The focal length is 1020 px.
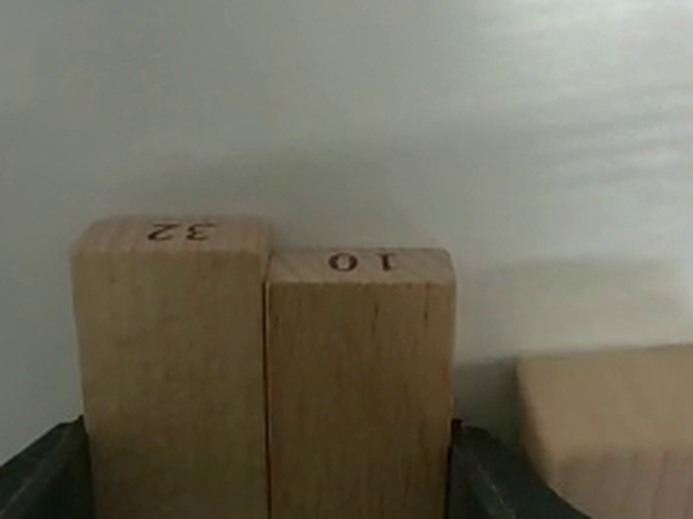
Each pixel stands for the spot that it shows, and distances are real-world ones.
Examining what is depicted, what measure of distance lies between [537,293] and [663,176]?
0.075ft

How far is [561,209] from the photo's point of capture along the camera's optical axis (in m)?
0.140

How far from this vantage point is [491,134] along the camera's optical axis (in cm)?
13.7

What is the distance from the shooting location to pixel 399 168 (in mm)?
138

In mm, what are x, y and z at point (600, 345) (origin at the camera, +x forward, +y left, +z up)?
(146, -36, -12)

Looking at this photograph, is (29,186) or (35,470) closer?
(35,470)

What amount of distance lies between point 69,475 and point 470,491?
4.9cm

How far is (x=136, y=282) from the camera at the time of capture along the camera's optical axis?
0.127 m

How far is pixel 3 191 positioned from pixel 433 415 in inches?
2.61

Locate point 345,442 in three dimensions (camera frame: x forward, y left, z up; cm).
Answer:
(13.3, 0.0, -2.4)

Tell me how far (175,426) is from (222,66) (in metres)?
0.047

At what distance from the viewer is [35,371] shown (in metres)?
0.149

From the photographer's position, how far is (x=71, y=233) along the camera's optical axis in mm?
142

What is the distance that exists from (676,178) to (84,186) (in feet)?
0.262

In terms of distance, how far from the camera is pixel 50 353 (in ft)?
0.484

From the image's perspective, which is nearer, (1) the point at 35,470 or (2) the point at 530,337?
(1) the point at 35,470

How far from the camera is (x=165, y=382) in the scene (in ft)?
0.428

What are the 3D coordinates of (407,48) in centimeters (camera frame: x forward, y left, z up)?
(13.4, -0.8, 2.7)

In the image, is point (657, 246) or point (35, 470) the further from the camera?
point (657, 246)

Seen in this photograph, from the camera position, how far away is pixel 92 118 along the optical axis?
5.40 inches
